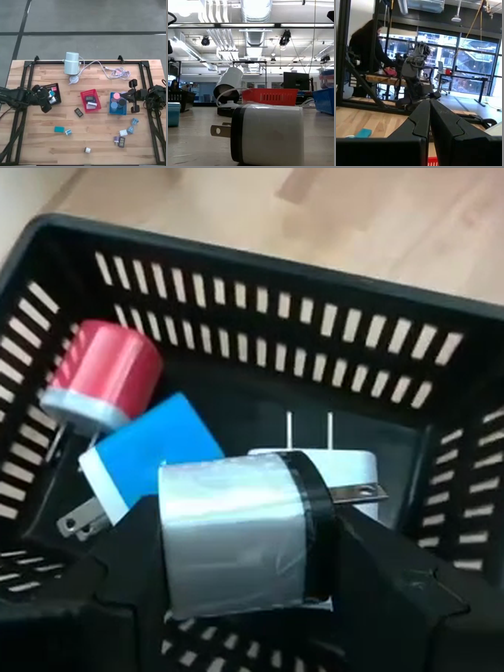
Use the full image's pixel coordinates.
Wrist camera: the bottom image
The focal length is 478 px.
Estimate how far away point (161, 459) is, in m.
0.138
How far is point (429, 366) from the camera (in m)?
0.141
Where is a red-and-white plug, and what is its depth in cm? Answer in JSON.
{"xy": [100, 377], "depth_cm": 15.3}
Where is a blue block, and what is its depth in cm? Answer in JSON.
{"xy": [162, 447], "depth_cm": 13.9}
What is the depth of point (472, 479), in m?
0.127
